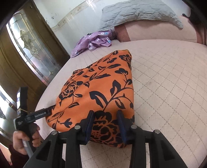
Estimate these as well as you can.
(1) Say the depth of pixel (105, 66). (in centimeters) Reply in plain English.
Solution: Its depth is about 21.3cm.
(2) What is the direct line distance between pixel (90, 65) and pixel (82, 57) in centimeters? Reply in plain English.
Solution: Just about 35.1cm.
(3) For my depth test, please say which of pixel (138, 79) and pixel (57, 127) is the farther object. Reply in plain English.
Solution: Pixel (138, 79), by depth.
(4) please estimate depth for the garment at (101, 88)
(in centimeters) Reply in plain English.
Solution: Roughly 15.3cm from the viewpoint.
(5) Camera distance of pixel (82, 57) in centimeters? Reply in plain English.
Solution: 55.0cm or so.
